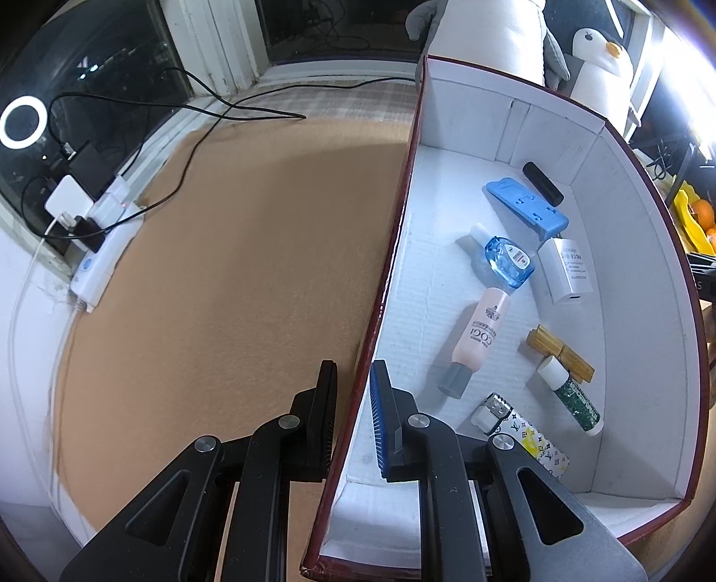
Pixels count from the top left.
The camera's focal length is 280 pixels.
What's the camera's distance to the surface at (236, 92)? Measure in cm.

37.0 cm

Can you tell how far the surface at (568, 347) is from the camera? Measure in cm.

14.2 cm

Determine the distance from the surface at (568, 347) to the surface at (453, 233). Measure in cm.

12.2 cm

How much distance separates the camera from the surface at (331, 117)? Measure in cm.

28.8 cm

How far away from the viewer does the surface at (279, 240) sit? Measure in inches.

8.1 in

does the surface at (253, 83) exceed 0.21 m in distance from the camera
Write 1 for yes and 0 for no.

1

